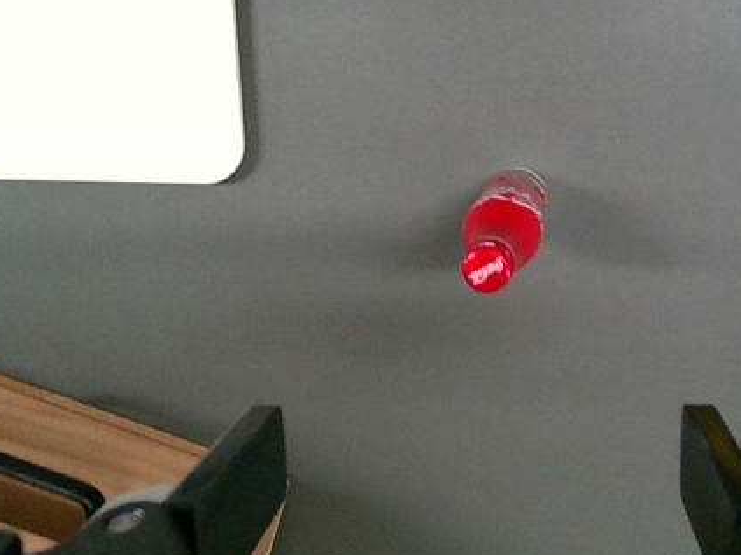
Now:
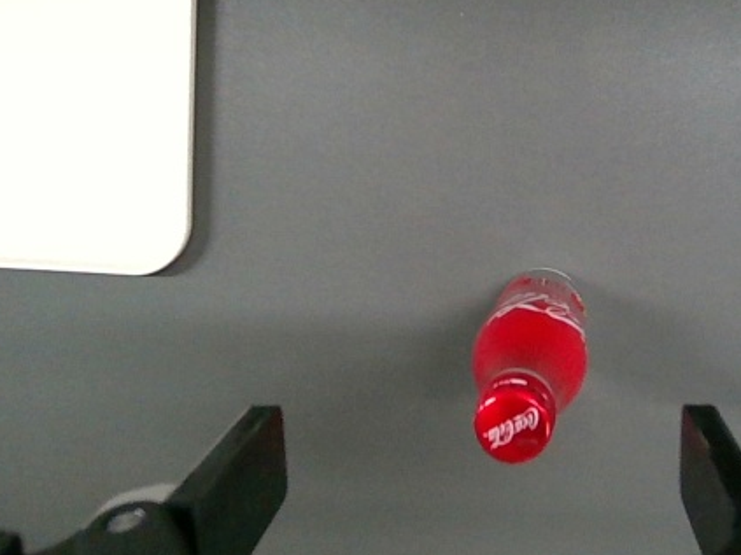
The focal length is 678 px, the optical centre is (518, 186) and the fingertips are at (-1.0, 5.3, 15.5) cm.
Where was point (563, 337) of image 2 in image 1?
[523, 216]
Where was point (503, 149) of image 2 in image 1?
[481, 77]
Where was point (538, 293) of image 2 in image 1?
[508, 186]
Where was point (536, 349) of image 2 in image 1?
[504, 225]
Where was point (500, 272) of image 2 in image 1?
[483, 171]
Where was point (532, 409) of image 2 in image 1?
[498, 260]
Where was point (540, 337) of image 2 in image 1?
[507, 217]
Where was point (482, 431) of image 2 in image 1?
[467, 274]
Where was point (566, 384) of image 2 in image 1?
[525, 247]
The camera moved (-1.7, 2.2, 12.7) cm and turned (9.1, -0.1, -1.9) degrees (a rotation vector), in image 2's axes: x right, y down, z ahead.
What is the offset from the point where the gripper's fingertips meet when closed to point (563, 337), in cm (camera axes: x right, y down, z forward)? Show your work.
Same point in image 1: (523, 216)
Lens distortion: small
Without the rotation = (523, 216) rotated by (-9.1, 0.1, 1.9) degrees = (521, 326)
Shift in x = 521 - 563 = -42 px
Pixels from centre = 521 - 518 = 3 px
Depth = (focal length * move right - pixels from centre * move ahead) / shift = (678 * (-1.7) - 3 * 12.7) / (-42) = (-1152.6 - 38.1) / (-42) = -1190.7 / (-42) = 28.4 cm
Right of the camera = (x - centre x) * depth / focal length = (563 - 518) * 28.4 / 678 = 1.9 cm
Down from the camera = (y - centre y) * depth / focal length = (337 - 186) * 28.4 / 678 = 6.3 cm
From the fingertips = (right, down, depth) - fingertips = (1.9, 6.3, 28.4) - (-1.0, 5.3, 15.5) = (2.9, 1.0, 12.9) cm
Is that point where the fingertips would close? no
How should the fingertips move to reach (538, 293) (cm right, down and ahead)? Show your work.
Same point in image 1: (508, 186)
Lens distortion: small
Without the rotation = (508, 186) rotated by (-9.1, 0.1, 1.9) degrees = (507, 294)
Shift in x = 507 - 538 = -31 px
Pixels from centre = 507 - 518 = -11 px
Depth = (focal length * move right - pixels from centre * move ahead) / shift = (678 * (-1.7) - (-11) * 12.7) / (-31) = (-1152.6 - (-139.7)) / (-31) = -1012.9 / (-31) = 32.7 cm
Right of the camera = (x - centre x) * depth / focal length = (538 - 518) * 32.7 / 678 = 1.0 cm
Down from the camera = (y - centre y) * depth / focal length = (293 - 186) * 32.7 / 678 = 5.2 cm
From the fingertips = (right, down, depth) - fingertips = (1.0, 5.2, 32.7) - (-1.0, 5.3, 15.5) = (2.0, -0.1, 17.2) cm
Is that point where the fingertips would close? no
